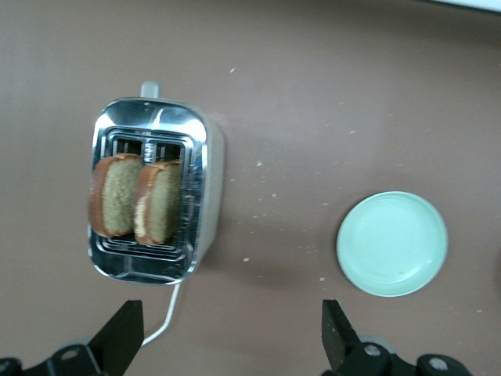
Input: Not the length, the width: how wide is the round blue plate, in cm?
Output: 20.3 cm
